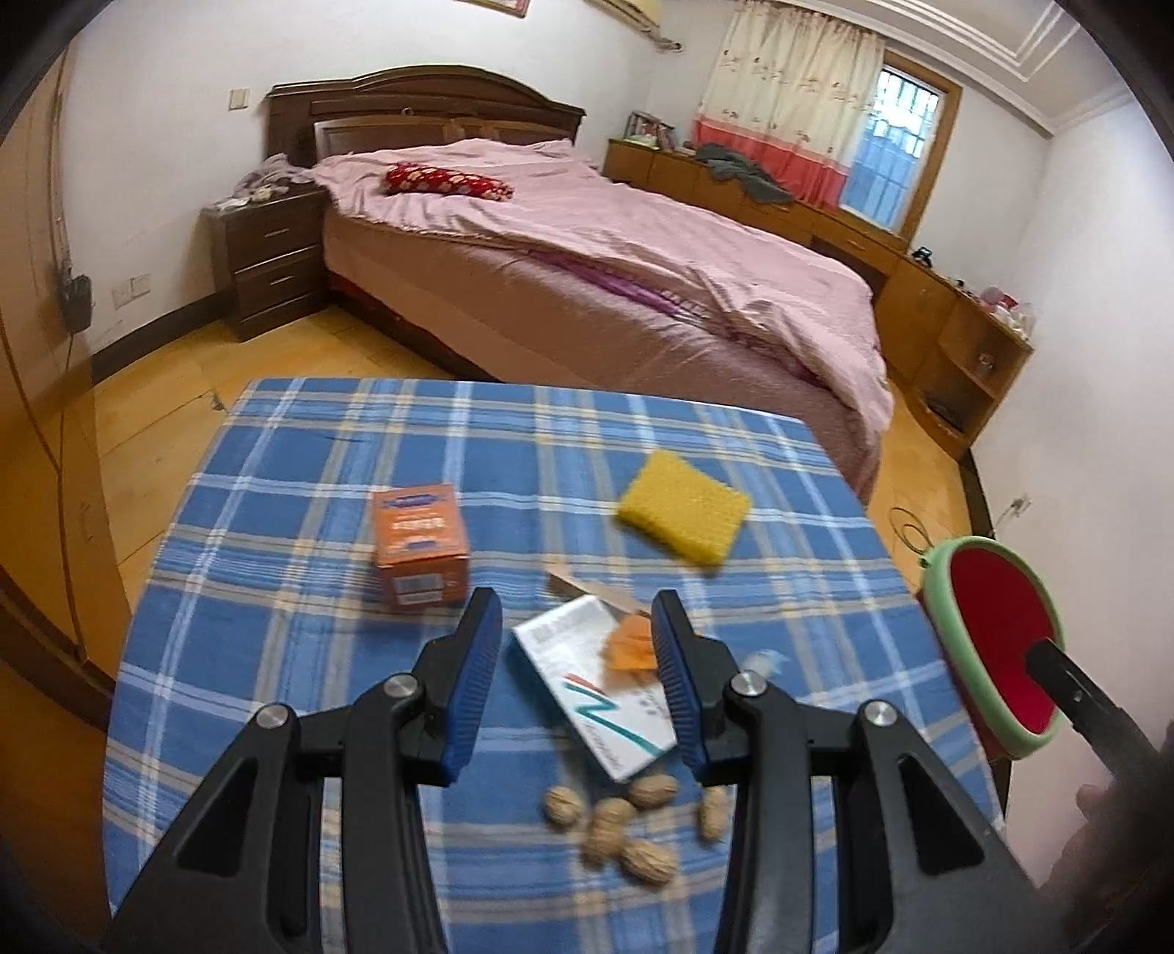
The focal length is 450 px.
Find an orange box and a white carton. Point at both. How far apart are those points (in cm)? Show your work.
Orange box: at (422, 541), depth ≈ 20.1 cm
White carton: at (621, 720), depth ≈ 18.3 cm
Difference in the image plane ≈ 12.2 cm
Depth difference = 20.1 - 18.3 = 1.8 cm
Total distance = sqrt(difference in the image plane^2 + depth difference^2) = sqrt(12.2^2 + 1.8^2) = 12.3 cm
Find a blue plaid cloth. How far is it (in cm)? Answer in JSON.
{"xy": [263, 604], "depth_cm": 19.6}
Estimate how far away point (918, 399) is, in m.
2.083
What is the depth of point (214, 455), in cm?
25.6
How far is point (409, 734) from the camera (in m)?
0.067
